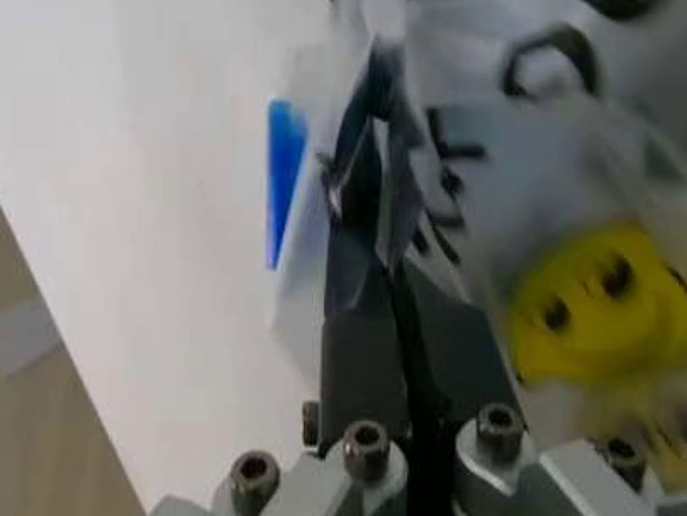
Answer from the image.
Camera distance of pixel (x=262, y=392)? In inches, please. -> about 21.3 inches
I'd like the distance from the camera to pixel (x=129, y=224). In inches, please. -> about 25.2 inches
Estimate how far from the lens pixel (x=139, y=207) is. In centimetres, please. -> about 61.3 centimetres
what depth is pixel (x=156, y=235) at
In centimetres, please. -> about 60.2 centimetres
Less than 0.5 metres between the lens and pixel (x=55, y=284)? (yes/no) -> no
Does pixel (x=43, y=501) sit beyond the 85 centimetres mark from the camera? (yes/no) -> yes
